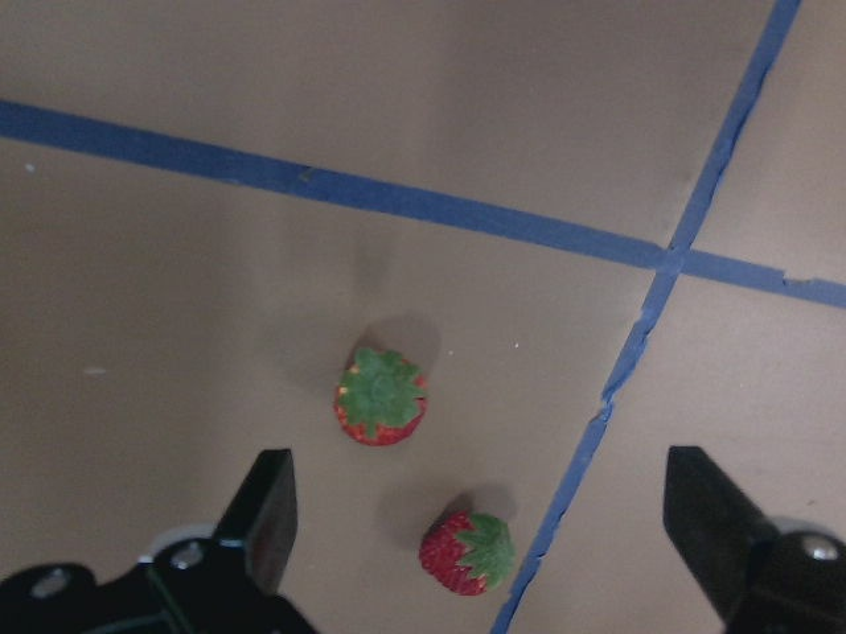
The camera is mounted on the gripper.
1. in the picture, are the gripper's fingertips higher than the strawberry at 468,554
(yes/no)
Yes.
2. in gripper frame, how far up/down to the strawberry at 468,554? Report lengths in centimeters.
The gripper should go 6.9 centimeters down.
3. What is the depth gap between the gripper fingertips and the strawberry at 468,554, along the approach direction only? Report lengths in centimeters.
6.6 centimeters in the pointing direction.
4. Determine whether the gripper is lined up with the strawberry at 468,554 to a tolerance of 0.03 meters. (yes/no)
No.
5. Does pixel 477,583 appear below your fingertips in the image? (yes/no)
Yes.
